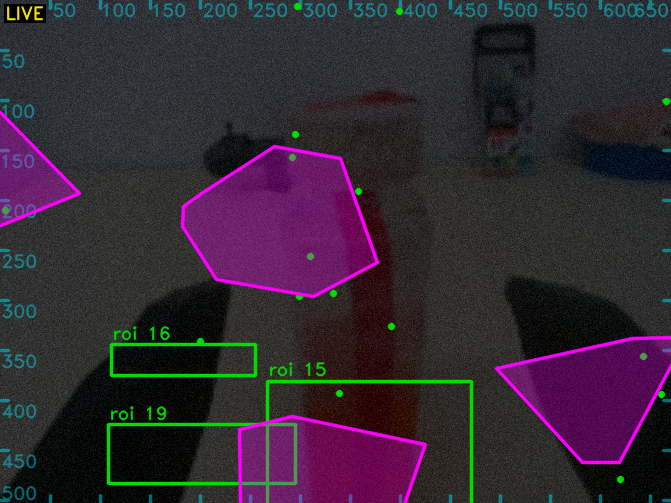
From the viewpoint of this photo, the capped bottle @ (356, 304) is 111 mm away.
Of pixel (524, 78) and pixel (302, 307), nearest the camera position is pixel (302, 307).
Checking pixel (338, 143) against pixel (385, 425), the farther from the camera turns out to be pixel (385, 425).
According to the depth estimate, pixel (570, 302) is 77 mm from the camera.
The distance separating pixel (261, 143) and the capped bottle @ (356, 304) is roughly 458 mm.
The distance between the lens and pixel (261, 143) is 529 mm.
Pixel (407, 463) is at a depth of 153 mm.
